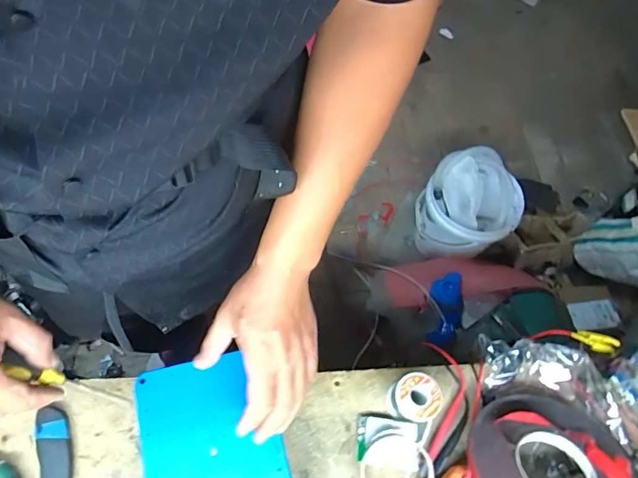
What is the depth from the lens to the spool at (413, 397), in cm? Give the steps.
Edges: (388, 397), (443, 397)
True size across the line of sight ≈ 6.7 cm
Size in the image = 443 - 388 = 55 px
Focal length ≈ 440 px
Depth = focal length × true size / size in the image = 440 × 6.7 / 55 = 53.6 cm
